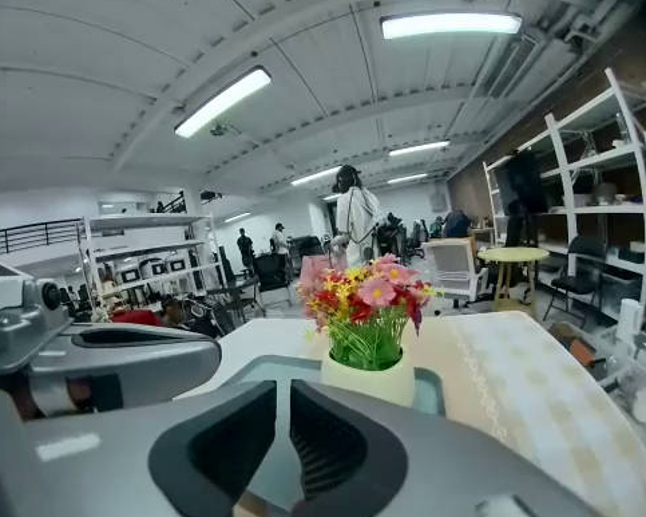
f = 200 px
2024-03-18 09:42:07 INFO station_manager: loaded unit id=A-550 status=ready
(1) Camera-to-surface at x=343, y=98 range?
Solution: 2.47 meters
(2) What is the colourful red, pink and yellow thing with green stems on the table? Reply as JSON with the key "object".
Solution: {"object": "bunch of flowers"}
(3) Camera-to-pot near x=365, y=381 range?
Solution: 0.21 meters
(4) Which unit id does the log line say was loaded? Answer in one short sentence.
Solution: The loaded unit id is A-550.
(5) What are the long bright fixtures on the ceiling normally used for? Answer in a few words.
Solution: Lighting the room
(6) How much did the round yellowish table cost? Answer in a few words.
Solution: Can't tell from the photo.
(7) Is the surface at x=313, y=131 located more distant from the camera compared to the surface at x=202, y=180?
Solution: no
